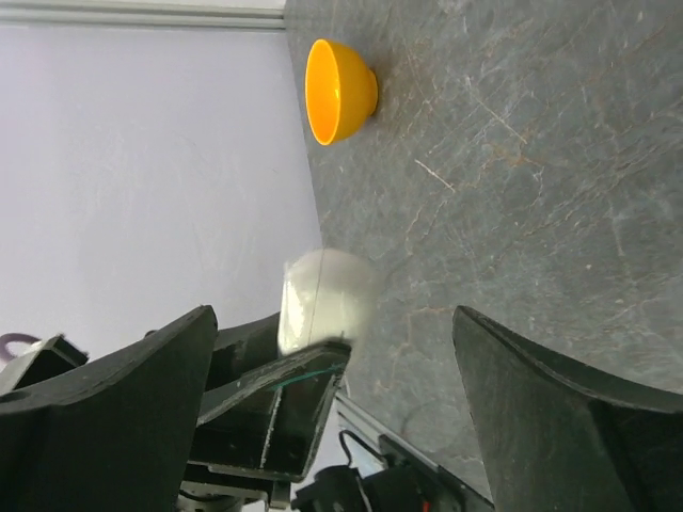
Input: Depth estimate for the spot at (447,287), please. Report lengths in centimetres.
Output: Roughly 39.9 centimetres
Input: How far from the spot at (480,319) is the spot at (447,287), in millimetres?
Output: Roughly 280 millimetres
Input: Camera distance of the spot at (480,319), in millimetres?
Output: Roughly 125 millimetres
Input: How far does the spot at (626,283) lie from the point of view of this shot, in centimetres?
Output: Roughly 23.2 centimetres
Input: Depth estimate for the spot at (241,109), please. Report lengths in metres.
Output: Roughly 0.781 metres
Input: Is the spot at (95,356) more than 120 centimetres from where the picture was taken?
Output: Nope
